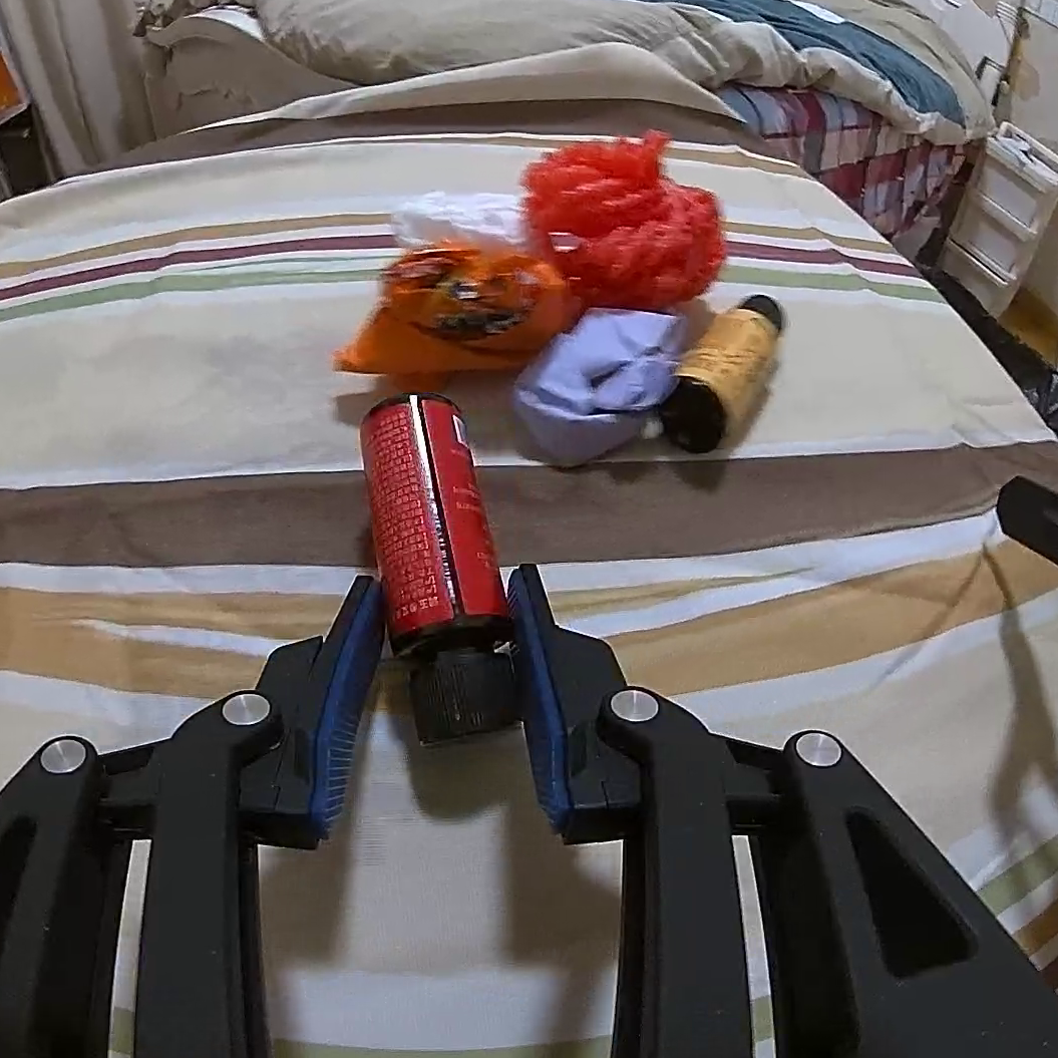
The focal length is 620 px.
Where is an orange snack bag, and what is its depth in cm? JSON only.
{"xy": [454, 307], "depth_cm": 15.7}
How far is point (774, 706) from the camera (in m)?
0.115
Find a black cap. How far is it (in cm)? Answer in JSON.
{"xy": [460, 692], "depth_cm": 10.1}
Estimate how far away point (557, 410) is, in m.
0.155
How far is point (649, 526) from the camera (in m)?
0.148
